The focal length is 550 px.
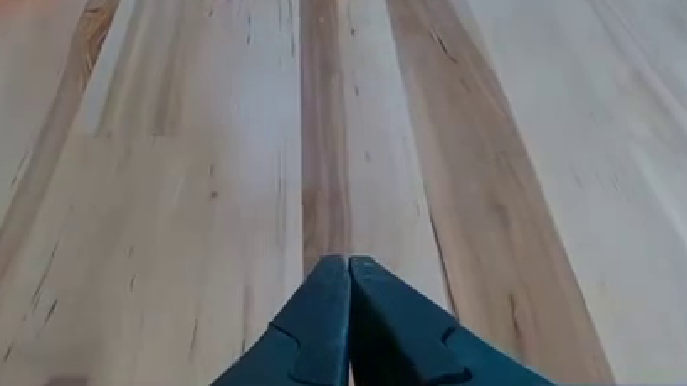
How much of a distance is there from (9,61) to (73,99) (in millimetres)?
40

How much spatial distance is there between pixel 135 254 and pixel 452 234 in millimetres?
104

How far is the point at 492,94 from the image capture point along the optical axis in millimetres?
238

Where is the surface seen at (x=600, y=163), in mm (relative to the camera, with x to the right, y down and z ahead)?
(98, -11, 217)

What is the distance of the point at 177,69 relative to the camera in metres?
0.227

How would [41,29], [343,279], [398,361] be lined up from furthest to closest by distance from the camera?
1. [41,29]
2. [343,279]
3. [398,361]

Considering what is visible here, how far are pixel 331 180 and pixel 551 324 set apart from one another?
8.4cm

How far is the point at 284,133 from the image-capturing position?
8.22 inches

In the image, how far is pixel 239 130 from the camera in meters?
0.208

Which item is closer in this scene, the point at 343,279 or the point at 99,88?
the point at 343,279

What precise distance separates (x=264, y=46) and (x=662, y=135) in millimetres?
172

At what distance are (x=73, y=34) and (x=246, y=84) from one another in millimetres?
86

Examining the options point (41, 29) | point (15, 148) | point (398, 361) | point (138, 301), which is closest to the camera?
point (398, 361)

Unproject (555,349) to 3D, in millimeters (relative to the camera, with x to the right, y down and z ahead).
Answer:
(61, 46, 163)

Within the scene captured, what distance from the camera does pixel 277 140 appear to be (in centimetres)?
20.6

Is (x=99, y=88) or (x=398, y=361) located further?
(x=99, y=88)

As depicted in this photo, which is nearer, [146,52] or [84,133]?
[84,133]

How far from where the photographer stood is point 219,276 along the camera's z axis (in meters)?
0.166

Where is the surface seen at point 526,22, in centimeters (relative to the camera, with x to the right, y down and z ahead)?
(9.1, -8.5, 27.9)

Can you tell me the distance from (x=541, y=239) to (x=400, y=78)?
0.302ft

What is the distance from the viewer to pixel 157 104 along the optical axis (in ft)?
0.694

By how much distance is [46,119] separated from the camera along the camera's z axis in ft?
0.654

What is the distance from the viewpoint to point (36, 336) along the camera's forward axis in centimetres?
14.6
